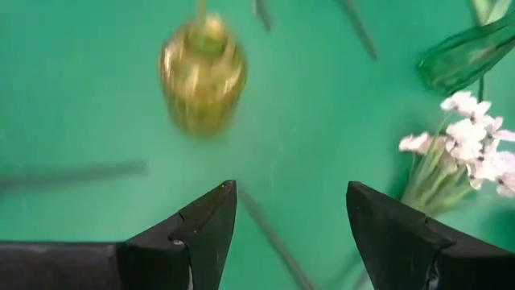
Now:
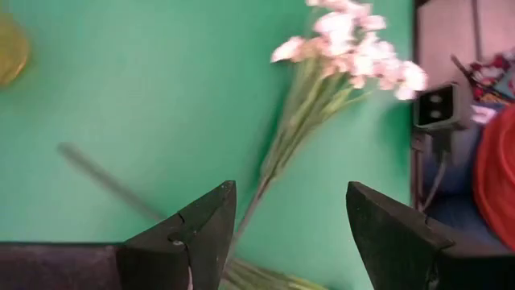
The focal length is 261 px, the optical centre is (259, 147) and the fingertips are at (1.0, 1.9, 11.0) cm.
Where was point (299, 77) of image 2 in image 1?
[424, 169]
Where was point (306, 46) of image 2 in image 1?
[434, 143]
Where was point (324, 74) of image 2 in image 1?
[448, 170]
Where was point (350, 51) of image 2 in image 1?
[478, 158]
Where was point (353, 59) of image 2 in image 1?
[480, 164]
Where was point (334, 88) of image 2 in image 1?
[455, 184]
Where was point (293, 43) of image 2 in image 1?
[421, 137]
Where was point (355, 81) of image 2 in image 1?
[475, 182]
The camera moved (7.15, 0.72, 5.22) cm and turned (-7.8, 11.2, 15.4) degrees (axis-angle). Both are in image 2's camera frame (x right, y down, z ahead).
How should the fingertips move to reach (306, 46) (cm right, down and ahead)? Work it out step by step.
Match in image 1: (434, 143)
Lens distortion: small
With the camera's turn undone = (434, 143) rotated by (7.8, -11.2, -15.4) degrees = (360, 73)
Disparity in x = 360 - 306 = 54 px
Pixels from centre = 360 - 259 = 101 px
Depth = (focal length × move right - pixels from centre × move ahead) / disparity = (261 × 7.15 - 101 × 5.22) / 54 = (1866.15 - 527.22) / 54 = 1338.93 / 54 = 24.8 cm
Right of the camera = (x - centre x) × depth / focal length = (306 - 259) × 24.8 / 261 = 4.5 cm
Down from the camera = (y - centre y) × depth / focal length = (46 - 147) × 24.8 / 261 = -9.6 cm
From the fingertips = (right, down, depth) - fingertips = (4.5, -9.6, 24.8) - (1.0, 1.9, 11.0) = (3.5, -11.5, 13.8) cm
Would closing now pinch that exact spot? no
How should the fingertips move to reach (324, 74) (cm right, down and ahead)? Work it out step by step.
Match in image 1: (448, 170)
Lens distortion: small
With the camera's turn undone = (448, 170) rotated by (7.8, -11.2, -15.4) degrees = (376, 95)
Disparity in x = 376 - 324 = 52 px
Pixels from centre = 376 - 259 = 117 px
Depth = (focal length × move right - pixels from centre × move ahead) / disparity = (261 × 7.15 - 117 × 5.22) / 52 = (1866.15 - 610.74) / 52 = 1255.41 / 52 = 24.1 cm
Right of the camera = (x - centre x) × depth / focal length = (324 - 259) × 24.1 / 261 = 6.0 cm
Down from the camera = (y - centre y) × depth / focal length = (74 - 147) × 24.1 / 261 = -6.7 cm
From the fingertips = (right, down, depth) - fingertips = (6.0, -6.7, 24.1) - (1.0, 1.9, 11.0) = (5.0, -8.6, 13.1) cm
Would closing now pinch that exact spot? no
